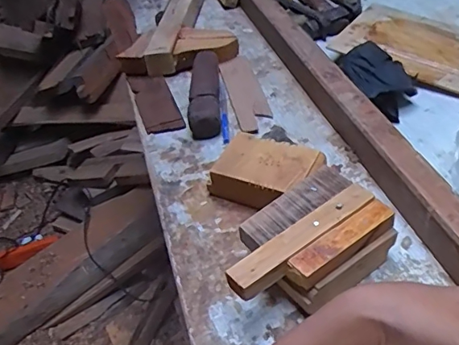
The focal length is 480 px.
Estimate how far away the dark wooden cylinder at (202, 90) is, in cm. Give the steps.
Endpoints: (201, 51), (205, 139)
Physical span ≈ 12.0 cm
Span in pixels = sqrt((205 - 201)^2 + (139 - 51)^2) = 88 px
Depth = focal length * physical span / span in pixels = 480 * 12.0 / 88 = 65.5 cm
